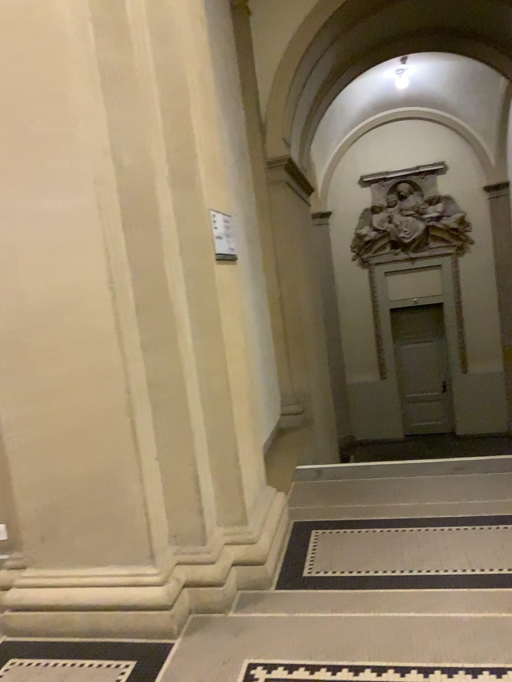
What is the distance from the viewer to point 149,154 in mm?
2496

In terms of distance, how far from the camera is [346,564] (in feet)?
9.14

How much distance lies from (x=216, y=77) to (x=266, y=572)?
12.2 feet

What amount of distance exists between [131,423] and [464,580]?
5.35 feet

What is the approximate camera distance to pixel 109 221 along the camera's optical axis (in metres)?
2.40

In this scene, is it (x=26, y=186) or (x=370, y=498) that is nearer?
(x=26, y=186)

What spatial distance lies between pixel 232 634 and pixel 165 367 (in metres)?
1.16

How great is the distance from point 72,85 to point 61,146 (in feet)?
0.82

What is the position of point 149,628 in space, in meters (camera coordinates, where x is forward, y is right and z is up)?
(2.41, -0.45, -1.26)

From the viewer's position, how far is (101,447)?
2445 mm

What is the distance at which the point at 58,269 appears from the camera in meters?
2.38

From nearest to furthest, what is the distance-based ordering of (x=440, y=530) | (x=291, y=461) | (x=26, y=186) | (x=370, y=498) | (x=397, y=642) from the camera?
(x=397, y=642)
(x=26, y=186)
(x=440, y=530)
(x=370, y=498)
(x=291, y=461)

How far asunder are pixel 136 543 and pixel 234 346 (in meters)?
1.04

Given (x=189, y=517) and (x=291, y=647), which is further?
(x=189, y=517)

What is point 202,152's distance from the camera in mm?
2830

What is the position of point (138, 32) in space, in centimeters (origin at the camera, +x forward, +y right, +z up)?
(242, -50, 129)

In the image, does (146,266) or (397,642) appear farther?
(146,266)

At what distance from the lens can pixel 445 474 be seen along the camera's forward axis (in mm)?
3750

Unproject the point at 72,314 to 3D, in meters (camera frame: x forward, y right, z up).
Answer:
(2.39, -0.77, 0.08)

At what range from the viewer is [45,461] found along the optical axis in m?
2.50

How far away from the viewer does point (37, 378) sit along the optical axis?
8.08ft

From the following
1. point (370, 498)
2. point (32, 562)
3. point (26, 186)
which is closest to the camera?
point (26, 186)

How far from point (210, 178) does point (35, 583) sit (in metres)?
2.10
